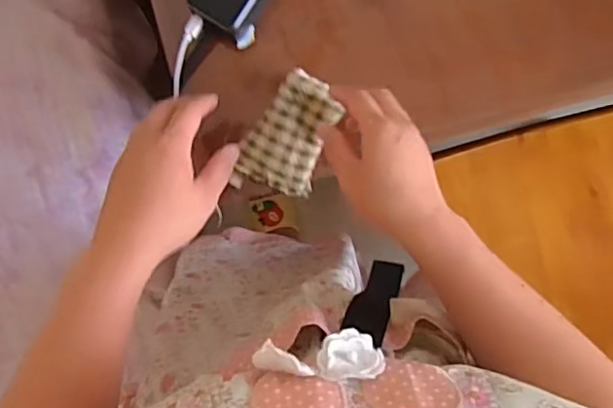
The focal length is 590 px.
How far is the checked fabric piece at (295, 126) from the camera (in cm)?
55.7
